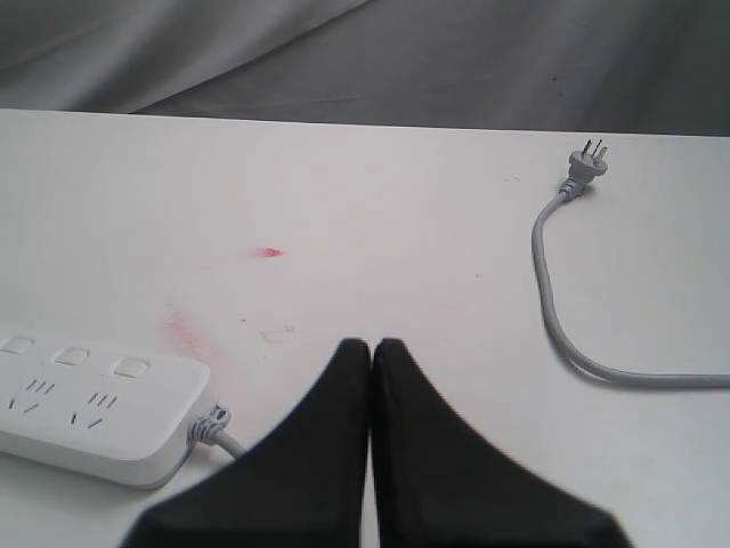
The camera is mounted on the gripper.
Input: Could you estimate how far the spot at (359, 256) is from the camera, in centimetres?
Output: 47.0 centimetres
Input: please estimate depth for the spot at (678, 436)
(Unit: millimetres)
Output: 315 millimetres
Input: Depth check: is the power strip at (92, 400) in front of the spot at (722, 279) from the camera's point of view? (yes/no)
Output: yes
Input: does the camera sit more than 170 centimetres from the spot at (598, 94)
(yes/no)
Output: no
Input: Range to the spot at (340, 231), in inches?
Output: 19.8 inches
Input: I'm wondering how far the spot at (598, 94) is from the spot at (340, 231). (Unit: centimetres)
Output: 88.0 centimetres
